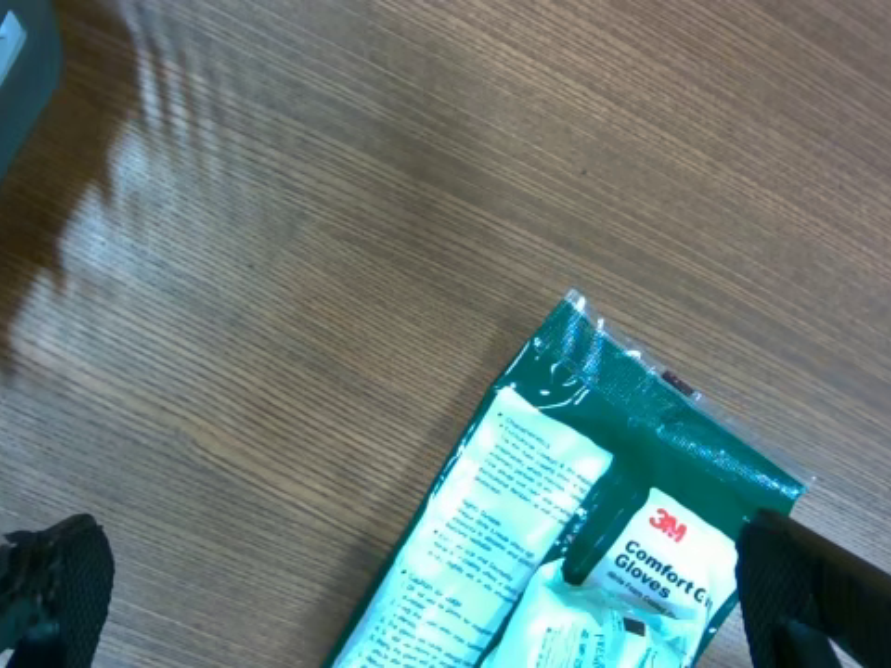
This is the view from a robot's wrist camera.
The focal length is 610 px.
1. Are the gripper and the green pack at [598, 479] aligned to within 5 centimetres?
no
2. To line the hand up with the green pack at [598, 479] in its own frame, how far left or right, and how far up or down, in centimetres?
Right by 6.8 centimetres, then down by 8.1 centimetres.
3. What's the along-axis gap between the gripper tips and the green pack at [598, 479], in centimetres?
11.6 centimetres.
